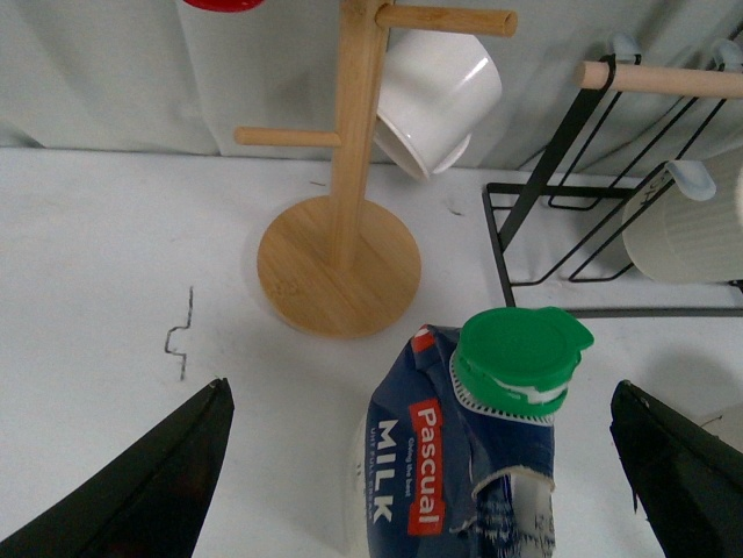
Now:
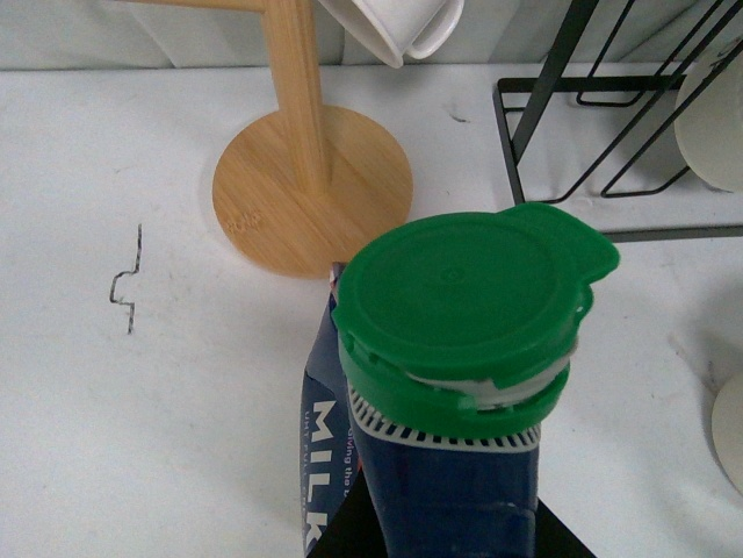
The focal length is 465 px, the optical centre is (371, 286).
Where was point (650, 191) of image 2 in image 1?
[606, 278]
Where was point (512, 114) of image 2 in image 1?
[499, 211]
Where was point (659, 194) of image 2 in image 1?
[613, 281]
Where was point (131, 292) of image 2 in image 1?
[184, 344]
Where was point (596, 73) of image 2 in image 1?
[565, 183]
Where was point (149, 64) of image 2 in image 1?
[201, 152]
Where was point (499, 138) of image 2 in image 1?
[488, 230]
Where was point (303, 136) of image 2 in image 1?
[345, 227]
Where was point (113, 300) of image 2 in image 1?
[167, 351]
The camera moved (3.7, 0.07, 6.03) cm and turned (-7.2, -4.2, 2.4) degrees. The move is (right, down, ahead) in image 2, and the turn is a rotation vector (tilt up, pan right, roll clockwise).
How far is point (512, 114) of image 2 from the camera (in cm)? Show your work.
In image 1: (499, 211)
Lens distortion: small
With the camera's turn undone = (499, 211) rotated by (7.2, 4.2, -2.4) degrees = (536, 141)
Parallax in y = 141 − 114 = 27 px
Pixels from centre = 141 − 286 = -145 px
Depth = (focal length × move down − pixels from centre × move ahead) ÷ parallax = (465 × 0.07 − (-145) × 6.03) ÷ 27 = (32.55 − (-874.35)) ÷ 27 = 906.9 ÷ 27 = 33.6 cm
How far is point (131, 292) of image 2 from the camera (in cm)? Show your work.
In image 1: (184, 344)
Lens distortion: small
With the camera's turn undone = (184, 344) rotated by (7.2, 4.2, -2.4) degrees = (225, 291)
Parallax in x = 225 − 131 = 94 px
Pixels from centre = 225 − 371 = -146 px
Depth = (focal length × move right − pixels from centre × move ahead) ÷ parallax = (465 × 3.7 − (-146) × 6.03) ÷ 94 = (1720.5 − (-880.38)) ÷ 94 = 2600.88 ÷ 94 = 27.7 cm
